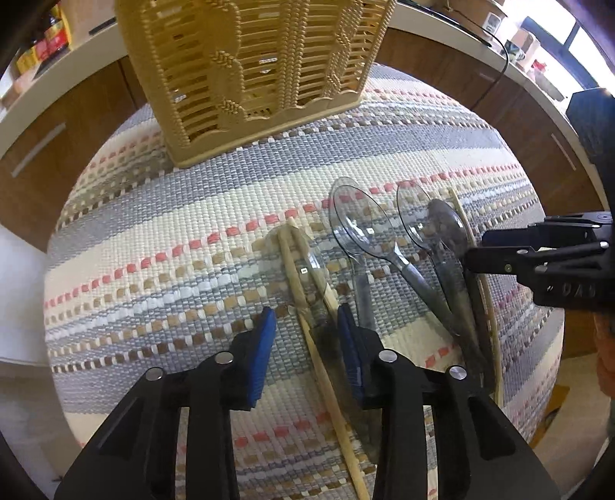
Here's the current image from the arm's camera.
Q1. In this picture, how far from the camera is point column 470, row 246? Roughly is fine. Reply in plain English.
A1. Point column 470, row 246 sits 16 cm from the camera.

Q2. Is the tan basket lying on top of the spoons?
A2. No, it isn't.

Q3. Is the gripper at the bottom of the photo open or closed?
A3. It is open.

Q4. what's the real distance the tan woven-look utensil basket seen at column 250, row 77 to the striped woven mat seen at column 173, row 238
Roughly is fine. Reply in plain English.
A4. In the real scene, the tan woven-look utensil basket seen at column 250, row 77 and the striped woven mat seen at column 173, row 238 are separated by 12 cm, point to point.

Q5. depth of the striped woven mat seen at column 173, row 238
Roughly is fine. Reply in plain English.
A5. From where the picture was taken, the striped woven mat seen at column 173, row 238 is about 14 cm away.

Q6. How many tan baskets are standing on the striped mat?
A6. One.

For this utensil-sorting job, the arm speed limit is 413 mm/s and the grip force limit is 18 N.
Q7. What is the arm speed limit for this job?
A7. The arm speed limit is 413 mm/s.

